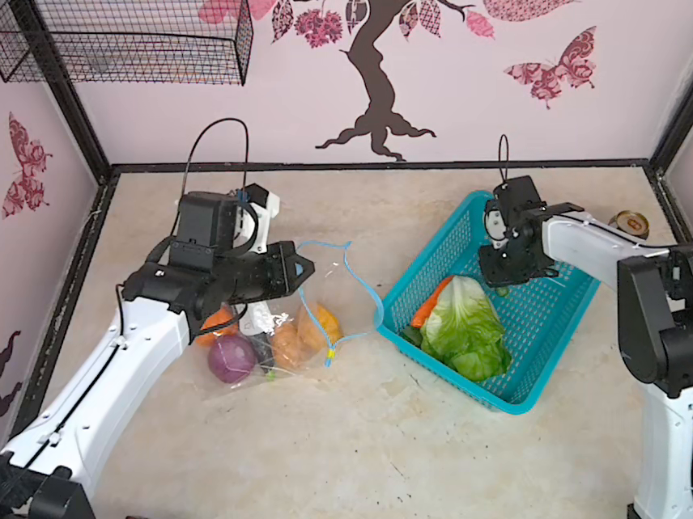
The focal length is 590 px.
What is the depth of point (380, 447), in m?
0.88
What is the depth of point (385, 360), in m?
0.95
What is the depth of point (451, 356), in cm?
88.8
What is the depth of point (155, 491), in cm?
84.2
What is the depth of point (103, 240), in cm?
112.8
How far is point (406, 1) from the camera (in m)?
1.00
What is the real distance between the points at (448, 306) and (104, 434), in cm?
59.0
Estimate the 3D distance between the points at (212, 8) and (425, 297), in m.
0.59
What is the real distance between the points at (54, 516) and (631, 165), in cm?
120.9
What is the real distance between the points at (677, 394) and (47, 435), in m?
0.57
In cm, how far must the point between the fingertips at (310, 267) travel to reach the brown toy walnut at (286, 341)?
16.2
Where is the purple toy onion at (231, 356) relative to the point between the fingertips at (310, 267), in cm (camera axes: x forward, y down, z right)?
8.0, 14.4, -12.8
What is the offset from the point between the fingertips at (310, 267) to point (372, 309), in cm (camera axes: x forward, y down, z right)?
4.6, 6.6, 8.8
